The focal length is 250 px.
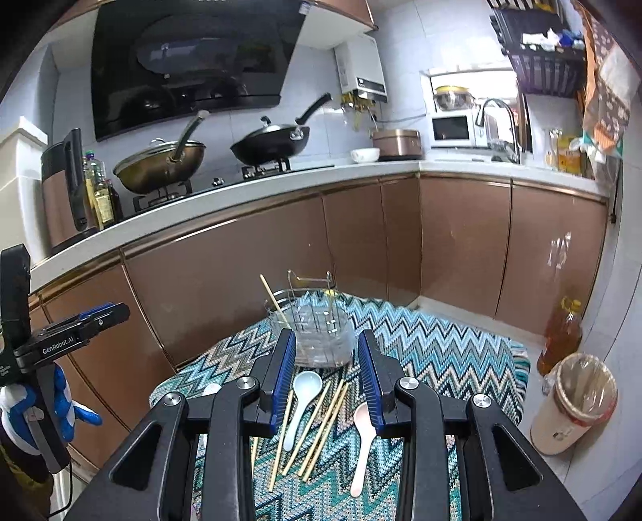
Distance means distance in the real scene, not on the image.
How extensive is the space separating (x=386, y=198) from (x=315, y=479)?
0.921 m

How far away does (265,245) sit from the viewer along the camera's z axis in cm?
63.0

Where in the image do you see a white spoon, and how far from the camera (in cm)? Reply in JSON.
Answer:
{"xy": [301, 405], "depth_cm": 36.3}

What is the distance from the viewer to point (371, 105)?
1431 mm

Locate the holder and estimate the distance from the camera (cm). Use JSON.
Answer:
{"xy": [321, 333], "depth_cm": 40.4}

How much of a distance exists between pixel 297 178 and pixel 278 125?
32.3 centimetres

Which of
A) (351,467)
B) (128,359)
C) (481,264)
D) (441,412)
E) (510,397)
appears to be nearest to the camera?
(441,412)

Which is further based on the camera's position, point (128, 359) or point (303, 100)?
point (303, 100)

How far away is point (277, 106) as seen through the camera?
105.3 cm

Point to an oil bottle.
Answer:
[562,337]

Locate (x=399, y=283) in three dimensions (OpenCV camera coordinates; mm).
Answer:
(345, 49, 1134)

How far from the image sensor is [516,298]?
867mm

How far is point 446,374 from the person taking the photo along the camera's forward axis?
37.4 centimetres

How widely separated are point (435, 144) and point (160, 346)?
5.825ft

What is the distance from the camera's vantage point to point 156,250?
0.444m

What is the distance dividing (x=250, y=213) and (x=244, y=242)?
2.97 inches

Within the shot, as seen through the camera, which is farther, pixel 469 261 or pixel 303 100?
pixel 303 100

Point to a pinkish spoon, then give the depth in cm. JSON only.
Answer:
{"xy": [366, 444], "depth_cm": 28.2}

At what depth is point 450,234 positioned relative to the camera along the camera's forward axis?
3.431ft

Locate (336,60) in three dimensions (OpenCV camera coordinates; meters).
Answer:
(0.062, -1.407, 1.183)

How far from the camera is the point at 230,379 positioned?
43.4 cm

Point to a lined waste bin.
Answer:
[574,405]
